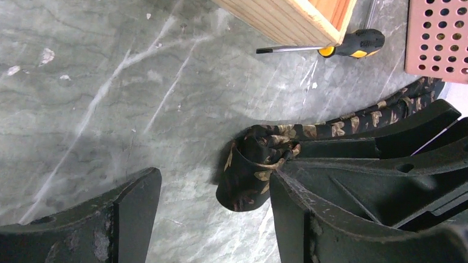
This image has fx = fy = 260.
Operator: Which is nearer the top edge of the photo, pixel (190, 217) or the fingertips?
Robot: the fingertips
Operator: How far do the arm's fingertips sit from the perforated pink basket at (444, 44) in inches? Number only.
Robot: 14.1
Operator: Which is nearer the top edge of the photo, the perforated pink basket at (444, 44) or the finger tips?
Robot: the perforated pink basket at (444, 44)
